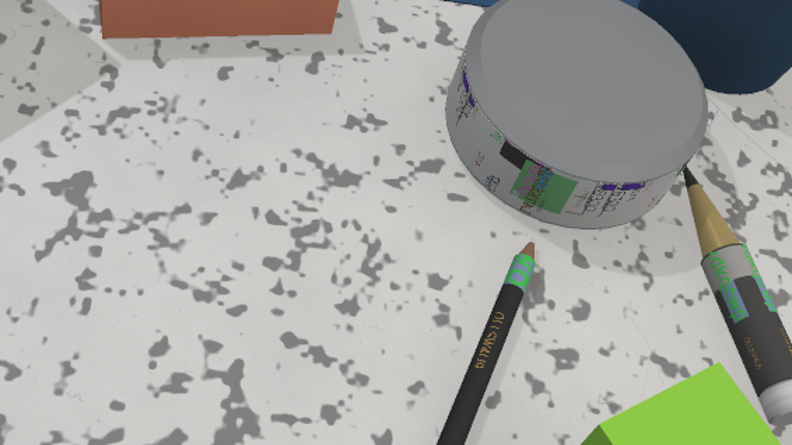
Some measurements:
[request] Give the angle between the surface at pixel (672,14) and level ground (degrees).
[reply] 83
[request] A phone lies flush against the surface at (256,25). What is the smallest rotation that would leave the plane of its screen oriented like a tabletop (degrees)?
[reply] 90
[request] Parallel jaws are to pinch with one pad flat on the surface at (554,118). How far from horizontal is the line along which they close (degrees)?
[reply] 90
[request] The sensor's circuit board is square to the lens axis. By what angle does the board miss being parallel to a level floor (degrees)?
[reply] 36
